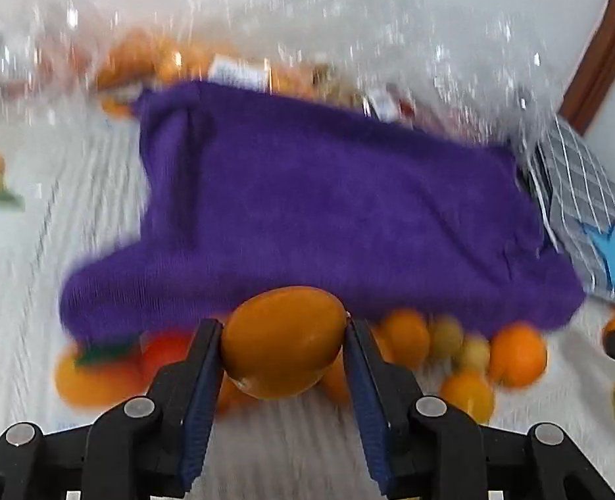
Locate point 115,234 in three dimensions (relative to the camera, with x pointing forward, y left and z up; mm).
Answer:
(219, 113, 8)

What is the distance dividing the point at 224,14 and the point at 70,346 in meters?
0.35

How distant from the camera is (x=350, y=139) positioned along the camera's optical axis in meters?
0.36

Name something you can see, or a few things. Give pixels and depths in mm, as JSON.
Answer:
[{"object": "oval orange fruit", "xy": [284, 341], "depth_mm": 106}, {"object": "purple towel", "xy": [323, 206], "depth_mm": 296}]

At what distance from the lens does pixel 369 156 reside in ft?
1.21

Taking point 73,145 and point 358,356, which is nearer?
point 358,356

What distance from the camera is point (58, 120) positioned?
0.26 m

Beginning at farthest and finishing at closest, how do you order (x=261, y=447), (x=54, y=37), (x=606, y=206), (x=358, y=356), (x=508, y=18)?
1. (x=606, y=206)
2. (x=508, y=18)
3. (x=54, y=37)
4. (x=261, y=447)
5. (x=358, y=356)

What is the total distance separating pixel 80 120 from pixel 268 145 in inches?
6.26

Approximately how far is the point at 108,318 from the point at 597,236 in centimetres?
51.7

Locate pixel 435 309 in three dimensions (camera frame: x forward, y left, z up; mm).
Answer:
(227, -75, -35)

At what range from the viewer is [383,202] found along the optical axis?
0.33m

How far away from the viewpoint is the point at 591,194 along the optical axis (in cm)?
45.5

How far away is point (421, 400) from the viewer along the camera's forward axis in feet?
0.27

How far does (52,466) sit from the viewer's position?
0.06 meters

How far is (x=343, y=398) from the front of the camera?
7.43 inches

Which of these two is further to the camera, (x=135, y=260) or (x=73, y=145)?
(x=73, y=145)

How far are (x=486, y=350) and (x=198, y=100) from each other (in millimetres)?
260
